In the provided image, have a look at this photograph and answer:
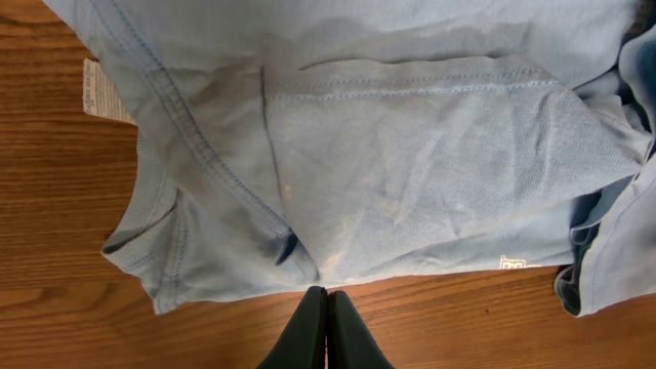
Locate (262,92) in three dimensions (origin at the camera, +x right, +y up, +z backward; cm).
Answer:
(-3.2, 4.4, -15.9)

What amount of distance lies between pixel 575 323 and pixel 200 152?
0.33m

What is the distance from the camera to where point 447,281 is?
246 mm

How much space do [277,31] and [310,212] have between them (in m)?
0.09

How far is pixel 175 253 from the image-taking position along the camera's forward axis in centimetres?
20.2

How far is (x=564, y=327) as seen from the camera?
288 millimetres

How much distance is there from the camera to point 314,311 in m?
0.08

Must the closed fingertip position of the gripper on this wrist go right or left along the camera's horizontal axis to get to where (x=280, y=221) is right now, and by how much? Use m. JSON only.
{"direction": "left", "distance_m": 0.027}

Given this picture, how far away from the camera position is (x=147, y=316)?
8.98 inches

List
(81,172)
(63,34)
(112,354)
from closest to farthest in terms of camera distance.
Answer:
(63,34) < (81,172) < (112,354)

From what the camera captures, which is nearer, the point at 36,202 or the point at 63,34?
the point at 63,34

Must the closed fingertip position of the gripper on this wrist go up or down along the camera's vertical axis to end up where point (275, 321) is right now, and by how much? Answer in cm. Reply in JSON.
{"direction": "down", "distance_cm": 6.6}

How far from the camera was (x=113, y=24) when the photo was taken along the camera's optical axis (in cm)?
14.4

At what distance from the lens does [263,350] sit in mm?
259

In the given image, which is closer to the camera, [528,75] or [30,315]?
[528,75]

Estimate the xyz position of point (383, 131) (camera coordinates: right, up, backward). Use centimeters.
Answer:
(2.6, 2.6, -16.1)

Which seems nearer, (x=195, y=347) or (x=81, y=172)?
(x=81, y=172)

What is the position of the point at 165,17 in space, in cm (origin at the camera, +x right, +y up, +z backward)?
(-7.3, 7.4, -14.6)

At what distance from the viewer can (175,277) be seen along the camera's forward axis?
0.21m

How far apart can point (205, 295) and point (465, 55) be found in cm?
21.2

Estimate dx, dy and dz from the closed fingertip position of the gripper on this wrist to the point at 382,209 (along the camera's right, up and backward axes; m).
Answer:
(0.029, 0.021, -0.081)

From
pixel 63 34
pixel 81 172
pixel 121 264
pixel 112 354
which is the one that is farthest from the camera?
pixel 112 354

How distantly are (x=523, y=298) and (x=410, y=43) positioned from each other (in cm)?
22.3

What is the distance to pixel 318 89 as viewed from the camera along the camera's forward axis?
0.16m

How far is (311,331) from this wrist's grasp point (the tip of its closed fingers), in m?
0.03

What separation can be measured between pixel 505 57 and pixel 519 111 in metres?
0.03

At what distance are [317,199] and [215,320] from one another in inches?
5.26
